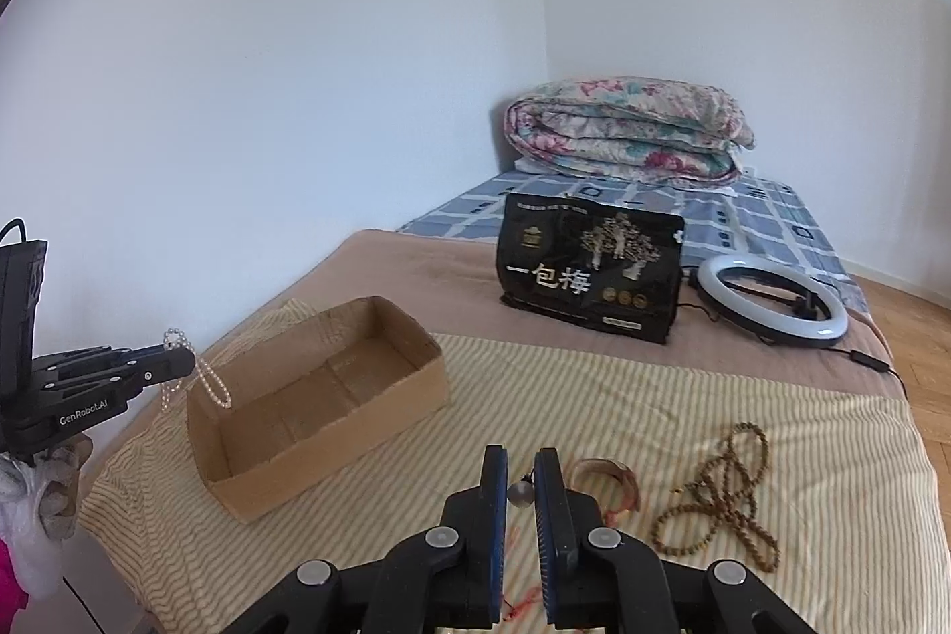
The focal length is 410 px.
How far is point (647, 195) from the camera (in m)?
1.02
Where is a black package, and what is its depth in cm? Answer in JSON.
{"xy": [590, 280], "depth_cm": 49.1}
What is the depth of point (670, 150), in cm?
103.4
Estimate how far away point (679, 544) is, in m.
0.27
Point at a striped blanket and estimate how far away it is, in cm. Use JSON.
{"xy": [577, 394], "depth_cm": 41.3}
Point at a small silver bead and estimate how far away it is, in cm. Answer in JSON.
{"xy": [520, 492], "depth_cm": 11.9}
